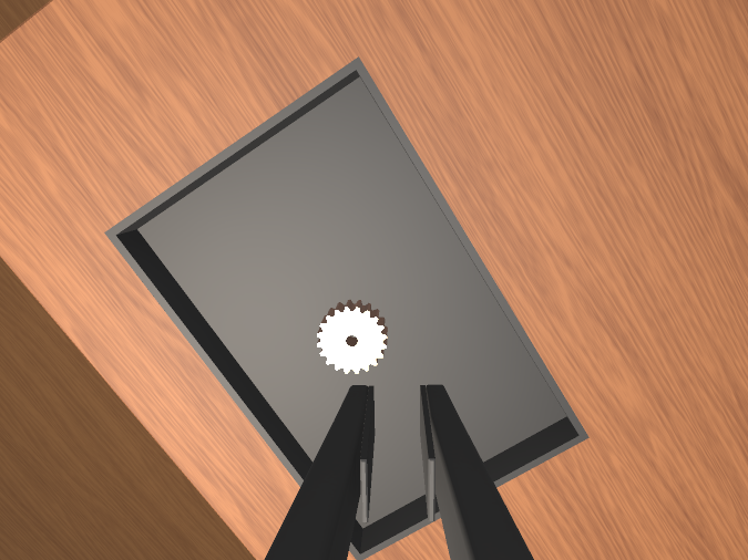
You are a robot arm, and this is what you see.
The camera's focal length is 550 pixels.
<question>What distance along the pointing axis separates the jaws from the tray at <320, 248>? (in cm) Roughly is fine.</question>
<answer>around 20 centimetres</answer>
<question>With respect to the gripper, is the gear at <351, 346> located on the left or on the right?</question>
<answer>left</answer>
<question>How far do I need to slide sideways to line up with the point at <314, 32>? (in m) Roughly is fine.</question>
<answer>0.04 metres left</answer>
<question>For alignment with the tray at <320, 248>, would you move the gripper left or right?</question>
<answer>left</answer>
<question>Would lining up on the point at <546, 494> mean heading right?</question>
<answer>yes</answer>
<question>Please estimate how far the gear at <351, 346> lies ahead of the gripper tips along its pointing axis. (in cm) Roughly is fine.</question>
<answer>around 19 centimetres</answer>
